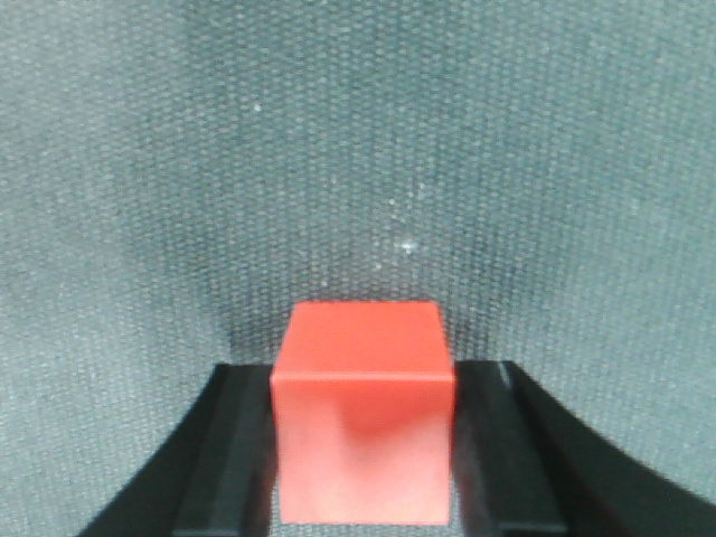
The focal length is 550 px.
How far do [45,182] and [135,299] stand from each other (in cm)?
3.2

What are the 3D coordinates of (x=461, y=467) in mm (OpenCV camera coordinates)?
(18, 38, 98)

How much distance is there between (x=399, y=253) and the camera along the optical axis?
0.408ft

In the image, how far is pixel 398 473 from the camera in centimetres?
10.8

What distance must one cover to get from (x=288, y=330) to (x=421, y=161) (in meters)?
0.046

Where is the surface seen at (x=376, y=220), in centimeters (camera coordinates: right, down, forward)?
(0.4, -0.7, 12.2)

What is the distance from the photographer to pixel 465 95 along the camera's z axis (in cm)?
11.3

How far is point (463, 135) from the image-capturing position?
0.379ft

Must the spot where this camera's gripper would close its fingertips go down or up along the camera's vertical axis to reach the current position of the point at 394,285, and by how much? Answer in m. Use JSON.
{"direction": "up", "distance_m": 0.022}

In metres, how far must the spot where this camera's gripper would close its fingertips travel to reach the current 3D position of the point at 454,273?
0.034

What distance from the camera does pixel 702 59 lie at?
4.28 inches

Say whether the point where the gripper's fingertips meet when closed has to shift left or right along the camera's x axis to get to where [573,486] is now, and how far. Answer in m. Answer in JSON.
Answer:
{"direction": "right", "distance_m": 0.030}

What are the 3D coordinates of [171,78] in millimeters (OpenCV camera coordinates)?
(-38, -35, 113)

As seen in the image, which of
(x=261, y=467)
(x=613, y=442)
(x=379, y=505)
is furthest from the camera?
(x=613, y=442)

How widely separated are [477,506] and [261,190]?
0.243 feet

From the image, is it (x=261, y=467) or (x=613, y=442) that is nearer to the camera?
(x=261, y=467)

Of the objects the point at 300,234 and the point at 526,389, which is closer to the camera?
the point at 526,389

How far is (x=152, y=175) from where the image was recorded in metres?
0.120

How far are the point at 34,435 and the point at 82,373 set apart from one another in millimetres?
24

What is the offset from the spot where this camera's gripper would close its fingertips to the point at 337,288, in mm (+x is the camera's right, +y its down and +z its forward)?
(-5, -21, 7)

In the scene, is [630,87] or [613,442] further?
[613,442]

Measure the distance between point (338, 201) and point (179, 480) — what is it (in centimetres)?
6.4

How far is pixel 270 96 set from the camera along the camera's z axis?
0.114 meters

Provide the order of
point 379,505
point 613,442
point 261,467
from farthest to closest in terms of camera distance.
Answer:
point 613,442
point 379,505
point 261,467

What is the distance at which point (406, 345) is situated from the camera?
0.112 metres

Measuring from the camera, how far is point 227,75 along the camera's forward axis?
0.369 ft

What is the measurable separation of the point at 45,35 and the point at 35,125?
1.9 cm
